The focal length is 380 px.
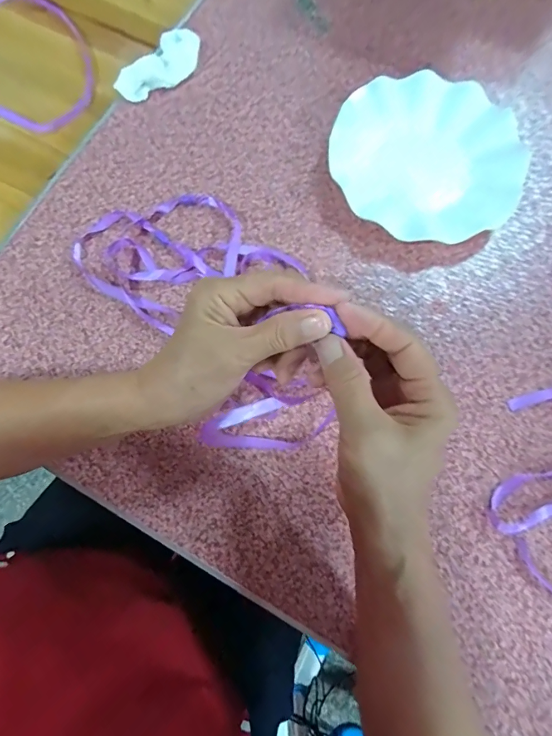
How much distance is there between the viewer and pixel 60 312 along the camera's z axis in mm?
353

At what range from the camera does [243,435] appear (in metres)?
0.328

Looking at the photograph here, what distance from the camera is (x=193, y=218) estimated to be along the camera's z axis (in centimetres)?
37.5

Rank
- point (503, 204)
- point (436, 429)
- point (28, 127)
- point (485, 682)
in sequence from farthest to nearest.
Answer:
point (28, 127) > point (503, 204) > point (485, 682) > point (436, 429)

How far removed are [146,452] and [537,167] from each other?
1.541ft

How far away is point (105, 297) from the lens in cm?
35.7

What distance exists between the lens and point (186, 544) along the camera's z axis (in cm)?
30.7

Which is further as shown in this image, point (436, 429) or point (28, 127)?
point (28, 127)

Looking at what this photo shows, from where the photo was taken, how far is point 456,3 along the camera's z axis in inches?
16.85

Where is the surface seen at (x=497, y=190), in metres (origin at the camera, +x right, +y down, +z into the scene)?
(0.211, -0.170, 0.365)

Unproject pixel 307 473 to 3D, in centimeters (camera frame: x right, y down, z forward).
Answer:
(2.6, 8.9, 32.1)

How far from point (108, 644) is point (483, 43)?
2.156 ft

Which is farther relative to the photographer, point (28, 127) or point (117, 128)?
point (28, 127)

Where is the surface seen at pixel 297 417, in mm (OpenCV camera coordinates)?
(18, 43, 332)

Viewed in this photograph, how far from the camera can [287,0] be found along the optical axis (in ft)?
1.418

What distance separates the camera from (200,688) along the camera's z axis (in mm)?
269

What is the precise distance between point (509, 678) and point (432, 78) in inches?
20.91

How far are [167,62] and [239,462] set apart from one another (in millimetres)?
418

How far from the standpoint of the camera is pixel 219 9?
0.428 m

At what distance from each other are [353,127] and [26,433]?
394 mm

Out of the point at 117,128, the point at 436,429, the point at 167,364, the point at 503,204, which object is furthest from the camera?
the point at 117,128

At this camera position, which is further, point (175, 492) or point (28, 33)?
point (28, 33)

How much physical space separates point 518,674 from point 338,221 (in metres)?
0.402
